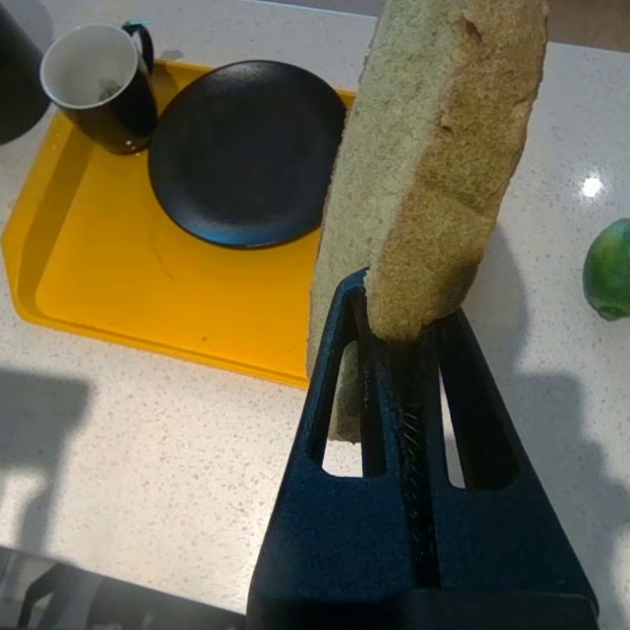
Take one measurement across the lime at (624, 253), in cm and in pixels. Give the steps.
Actual size ≈ 8.3 cm
Opposite edges: (624, 218), (624, 317)
Size in pixels = 317 − 218 = 99 px
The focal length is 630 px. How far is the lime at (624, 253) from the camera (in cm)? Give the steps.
Depth = focal length × actual size / size in pixels = 630 × 8.3 / 99 = 52.8 cm
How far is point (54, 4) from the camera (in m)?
0.713
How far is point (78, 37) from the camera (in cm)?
57.5
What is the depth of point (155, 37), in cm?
68.9
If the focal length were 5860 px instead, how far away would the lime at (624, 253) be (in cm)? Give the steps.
Depth = focal length × actual size / size in pixels = 5860 × 8.3 / 99 = 491.3 cm
